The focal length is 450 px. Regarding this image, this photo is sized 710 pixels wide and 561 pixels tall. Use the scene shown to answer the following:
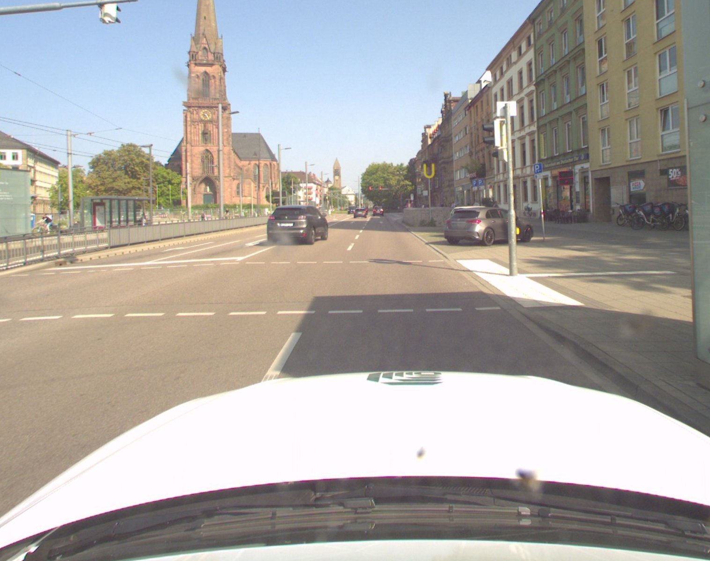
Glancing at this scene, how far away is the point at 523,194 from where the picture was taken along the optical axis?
4090 centimetres

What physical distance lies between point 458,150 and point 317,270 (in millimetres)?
65286

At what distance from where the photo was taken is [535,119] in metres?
35.9

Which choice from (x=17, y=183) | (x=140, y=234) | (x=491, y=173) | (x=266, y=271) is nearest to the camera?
(x=266, y=271)

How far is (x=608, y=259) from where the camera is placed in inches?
454

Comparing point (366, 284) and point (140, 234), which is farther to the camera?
point (140, 234)

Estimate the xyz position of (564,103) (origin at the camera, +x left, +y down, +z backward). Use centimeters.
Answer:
(-1526, -1252, -3007)

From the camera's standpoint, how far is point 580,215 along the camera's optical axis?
94.8ft

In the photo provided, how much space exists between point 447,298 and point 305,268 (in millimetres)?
4831

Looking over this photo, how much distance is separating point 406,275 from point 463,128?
202 feet

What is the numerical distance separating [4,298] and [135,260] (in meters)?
6.71

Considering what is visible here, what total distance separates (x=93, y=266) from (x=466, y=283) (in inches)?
464

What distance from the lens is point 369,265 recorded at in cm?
1168

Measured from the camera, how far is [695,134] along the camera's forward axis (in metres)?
3.04

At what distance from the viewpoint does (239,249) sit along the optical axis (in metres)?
17.6

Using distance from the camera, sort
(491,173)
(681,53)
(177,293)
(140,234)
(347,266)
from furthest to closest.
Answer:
(491,173) → (140,234) → (347,266) → (177,293) → (681,53)

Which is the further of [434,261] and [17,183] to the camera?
[17,183]

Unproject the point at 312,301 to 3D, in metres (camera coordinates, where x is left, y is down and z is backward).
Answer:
(0.63, 0.29, -7.39)

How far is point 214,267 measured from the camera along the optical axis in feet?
39.5

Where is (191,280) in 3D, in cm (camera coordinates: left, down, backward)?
(328, -6, -982)

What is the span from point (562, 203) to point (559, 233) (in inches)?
522

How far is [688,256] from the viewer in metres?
3.25

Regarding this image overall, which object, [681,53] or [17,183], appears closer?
[681,53]
